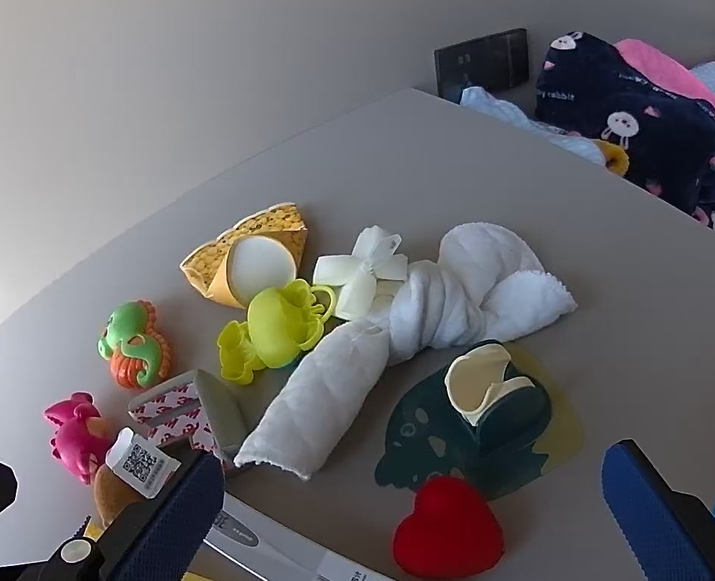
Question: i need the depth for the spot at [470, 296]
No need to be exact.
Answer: Roughly 0.25 m.

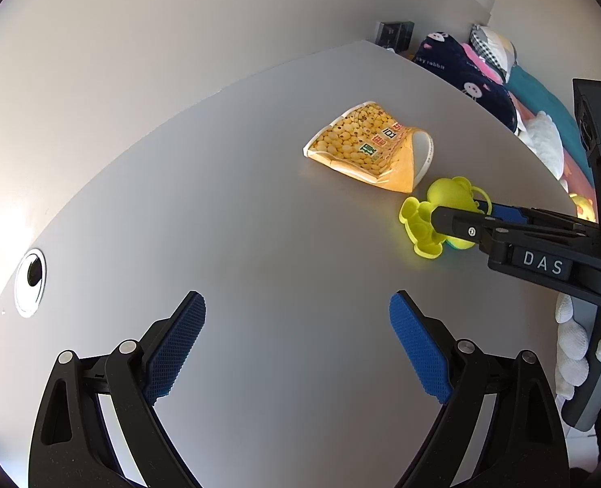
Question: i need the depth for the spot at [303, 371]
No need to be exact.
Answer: Roughly 0.13 m.

